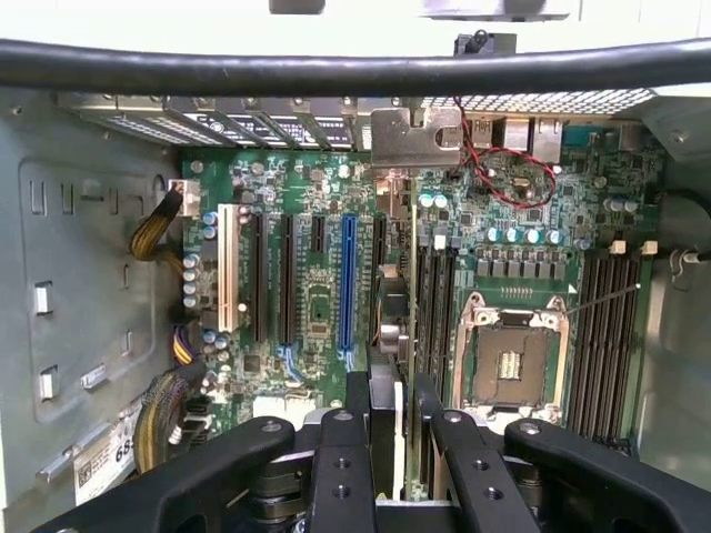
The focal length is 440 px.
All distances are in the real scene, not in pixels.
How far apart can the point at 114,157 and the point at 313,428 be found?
0.643 feet

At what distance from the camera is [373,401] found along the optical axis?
4.98 inches

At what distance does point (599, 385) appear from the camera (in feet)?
1.000

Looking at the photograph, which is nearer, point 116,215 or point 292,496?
point 292,496

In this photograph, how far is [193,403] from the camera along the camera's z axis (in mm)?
313

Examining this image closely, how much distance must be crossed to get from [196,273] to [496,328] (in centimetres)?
21.0

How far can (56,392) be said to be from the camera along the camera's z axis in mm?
193

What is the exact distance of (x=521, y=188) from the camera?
0.290 meters

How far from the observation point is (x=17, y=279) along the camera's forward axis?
17.2 cm

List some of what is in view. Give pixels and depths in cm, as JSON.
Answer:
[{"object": "motherboard", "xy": [322, 289], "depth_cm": 30.3}]

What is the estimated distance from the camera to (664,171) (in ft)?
0.937

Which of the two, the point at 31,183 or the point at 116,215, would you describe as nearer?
the point at 31,183

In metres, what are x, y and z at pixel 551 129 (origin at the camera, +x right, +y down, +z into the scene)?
(0.116, -0.084, 0.256)

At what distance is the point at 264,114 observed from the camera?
0.632 ft

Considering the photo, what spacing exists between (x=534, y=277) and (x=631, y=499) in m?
0.230

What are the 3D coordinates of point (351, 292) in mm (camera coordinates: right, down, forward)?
(-2, 14, 296)

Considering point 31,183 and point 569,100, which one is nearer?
point 31,183

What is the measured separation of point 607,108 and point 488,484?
0.230 m
